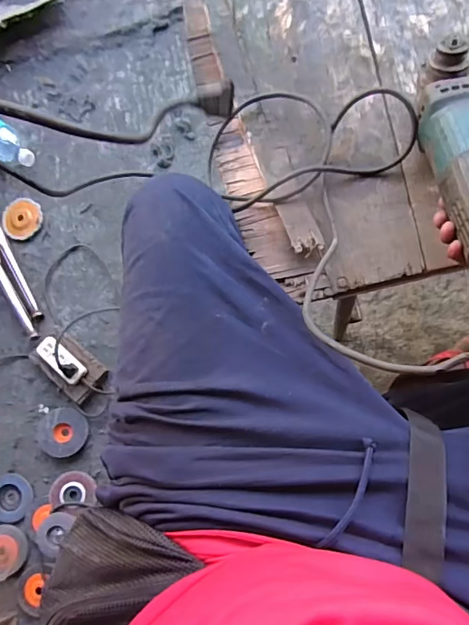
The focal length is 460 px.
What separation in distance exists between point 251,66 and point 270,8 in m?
0.08

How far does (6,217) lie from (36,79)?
1.032 feet

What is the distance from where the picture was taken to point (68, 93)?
3.592 ft

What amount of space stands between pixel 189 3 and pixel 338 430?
56.2 cm

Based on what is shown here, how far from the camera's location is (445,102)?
1.507 ft

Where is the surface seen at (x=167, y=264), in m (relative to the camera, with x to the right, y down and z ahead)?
(-0.063, -0.043, 0.450)

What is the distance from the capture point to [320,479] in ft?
1.23

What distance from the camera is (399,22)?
0.56m

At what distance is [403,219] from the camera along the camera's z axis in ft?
1.67

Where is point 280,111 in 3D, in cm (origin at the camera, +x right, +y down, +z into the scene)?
(5.6, -22.8, 56.8)

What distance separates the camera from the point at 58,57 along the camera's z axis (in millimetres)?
1110

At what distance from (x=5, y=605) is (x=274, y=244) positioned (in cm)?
93.5

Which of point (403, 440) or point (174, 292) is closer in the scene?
point (403, 440)

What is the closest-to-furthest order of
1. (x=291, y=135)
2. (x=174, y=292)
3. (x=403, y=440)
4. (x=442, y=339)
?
(x=403, y=440), (x=174, y=292), (x=291, y=135), (x=442, y=339)

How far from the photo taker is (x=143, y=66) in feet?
3.53

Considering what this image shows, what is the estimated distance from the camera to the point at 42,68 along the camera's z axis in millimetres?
1114

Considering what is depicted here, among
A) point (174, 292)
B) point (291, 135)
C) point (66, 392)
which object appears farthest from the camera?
point (66, 392)

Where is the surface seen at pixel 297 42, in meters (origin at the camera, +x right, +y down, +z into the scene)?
(0.075, -0.309, 0.579)

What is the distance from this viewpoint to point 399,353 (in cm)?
86.0

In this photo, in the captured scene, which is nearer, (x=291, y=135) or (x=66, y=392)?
(x=291, y=135)

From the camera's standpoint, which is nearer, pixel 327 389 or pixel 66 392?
pixel 327 389

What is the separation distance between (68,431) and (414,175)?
2.612 ft

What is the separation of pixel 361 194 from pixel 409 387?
40.4cm
